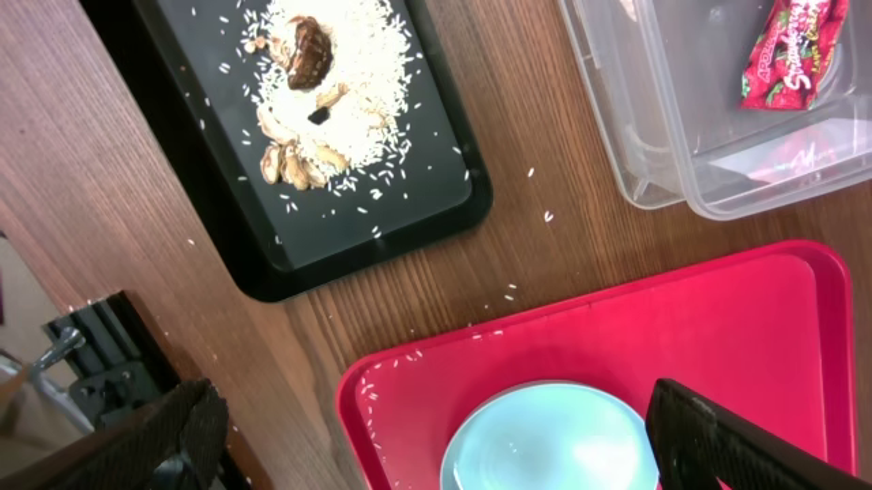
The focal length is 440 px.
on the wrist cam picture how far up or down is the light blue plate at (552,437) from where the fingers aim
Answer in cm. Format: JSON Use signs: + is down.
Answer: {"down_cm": 23.8}
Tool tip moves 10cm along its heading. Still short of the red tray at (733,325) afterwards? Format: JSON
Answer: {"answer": true}
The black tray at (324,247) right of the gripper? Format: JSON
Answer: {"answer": false}
